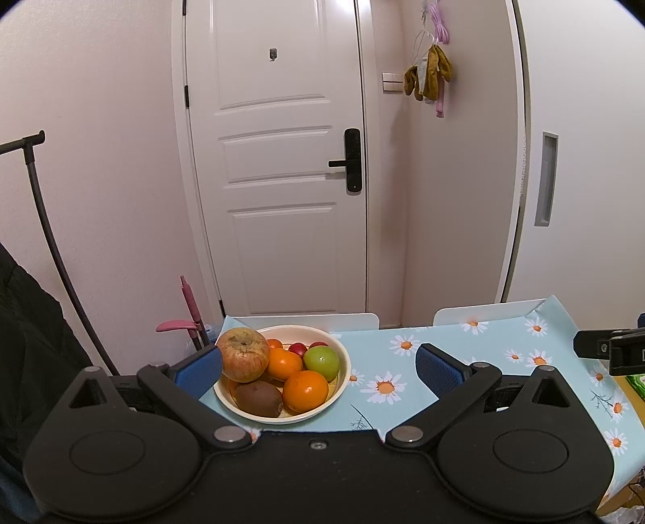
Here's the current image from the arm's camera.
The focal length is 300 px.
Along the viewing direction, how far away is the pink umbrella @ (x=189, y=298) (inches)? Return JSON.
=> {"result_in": 24.2}
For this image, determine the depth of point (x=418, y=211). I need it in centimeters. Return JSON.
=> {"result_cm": 113.6}
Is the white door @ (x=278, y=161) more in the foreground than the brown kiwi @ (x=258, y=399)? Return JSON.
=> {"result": false}
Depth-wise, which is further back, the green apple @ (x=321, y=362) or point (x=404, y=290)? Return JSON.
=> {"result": "point (x=404, y=290)"}
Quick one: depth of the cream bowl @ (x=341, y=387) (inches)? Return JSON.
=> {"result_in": 14.7}
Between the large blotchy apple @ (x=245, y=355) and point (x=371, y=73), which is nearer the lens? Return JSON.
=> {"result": "large blotchy apple @ (x=245, y=355)"}
